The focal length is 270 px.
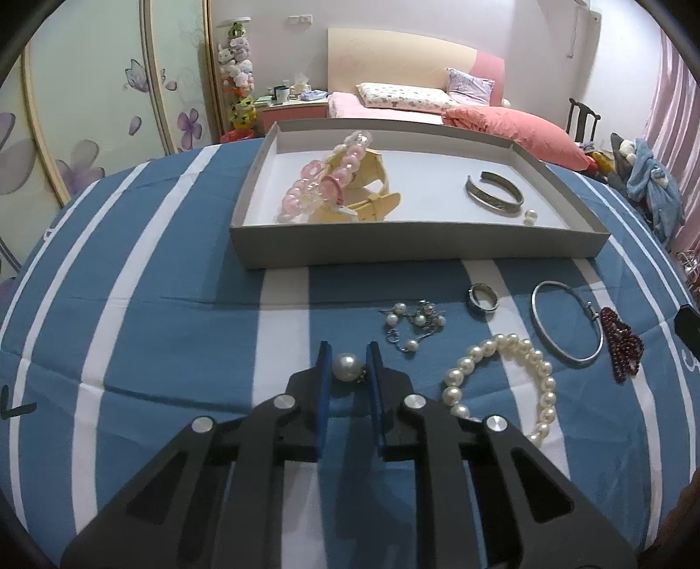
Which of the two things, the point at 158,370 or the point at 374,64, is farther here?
the point at 374,64

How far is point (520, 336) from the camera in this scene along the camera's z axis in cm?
13.8

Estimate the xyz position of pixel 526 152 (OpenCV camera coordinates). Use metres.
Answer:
(0.240, -0.180, 0.273)

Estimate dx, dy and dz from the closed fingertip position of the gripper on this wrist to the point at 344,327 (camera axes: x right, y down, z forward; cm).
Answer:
(-0.3, -1.3, 1.0)

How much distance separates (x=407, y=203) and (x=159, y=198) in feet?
0.835

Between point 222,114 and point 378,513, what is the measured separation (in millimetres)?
2325

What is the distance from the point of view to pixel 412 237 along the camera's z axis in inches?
5.98

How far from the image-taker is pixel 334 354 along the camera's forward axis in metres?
0.130

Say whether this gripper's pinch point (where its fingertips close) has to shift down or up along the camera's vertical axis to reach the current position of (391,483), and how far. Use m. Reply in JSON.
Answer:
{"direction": "down", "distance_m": 0.050}

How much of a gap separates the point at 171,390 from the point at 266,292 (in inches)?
3.13

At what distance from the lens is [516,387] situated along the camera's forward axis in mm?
117

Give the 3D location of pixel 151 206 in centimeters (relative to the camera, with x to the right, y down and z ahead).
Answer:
(-20.8, -8.3, 21.7)

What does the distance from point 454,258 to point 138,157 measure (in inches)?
53.70

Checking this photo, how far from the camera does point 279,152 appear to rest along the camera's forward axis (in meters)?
0.274

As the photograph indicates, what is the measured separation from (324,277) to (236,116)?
2041 millimetres

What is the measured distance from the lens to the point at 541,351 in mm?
130

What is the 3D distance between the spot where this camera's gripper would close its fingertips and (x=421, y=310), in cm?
4.6

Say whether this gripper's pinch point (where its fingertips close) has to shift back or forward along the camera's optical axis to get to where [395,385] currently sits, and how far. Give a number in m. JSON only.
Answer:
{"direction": "back", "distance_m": 0.042}

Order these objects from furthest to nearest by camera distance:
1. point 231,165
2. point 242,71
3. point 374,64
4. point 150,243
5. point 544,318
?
point 374,64
point 242,71
point 231,165
point 150,243
point 544,318

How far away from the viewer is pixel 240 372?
0.396 ft

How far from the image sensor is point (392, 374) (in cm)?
9.5

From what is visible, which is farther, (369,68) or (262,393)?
(369,68)

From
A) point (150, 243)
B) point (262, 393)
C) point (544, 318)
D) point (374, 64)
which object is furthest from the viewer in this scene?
point (374, 64)

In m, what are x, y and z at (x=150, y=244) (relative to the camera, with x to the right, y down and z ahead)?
(-0.168, -0.035, 0.180)

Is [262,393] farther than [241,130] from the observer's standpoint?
No

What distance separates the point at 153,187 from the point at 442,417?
1.158 feet

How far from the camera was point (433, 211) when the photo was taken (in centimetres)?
20.9
